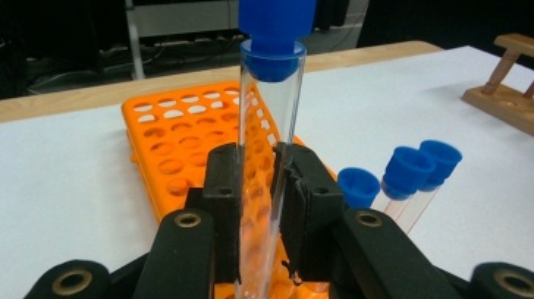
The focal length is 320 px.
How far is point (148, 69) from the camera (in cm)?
186.4
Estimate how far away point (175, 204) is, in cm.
20.1
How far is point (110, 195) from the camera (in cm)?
26.8
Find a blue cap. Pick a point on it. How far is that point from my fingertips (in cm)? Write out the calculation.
Where the fingertips would meet: at (258, 178), depth ≈ 11.2 cm
Blue cap: at (445, 156), depth ≈ 13.5 cm
Ahead = object depth − fingertip depth = 13.5 − 11.2 = 2.3 cm
Right of the fingertips ≈ 8.2 cm
Down from the fingertips ≈ -0.8 cm
Distance = √(ahead² + right² + down²) = √(2.3² + 8.2² + (-0.8)²) = 8.6 cm
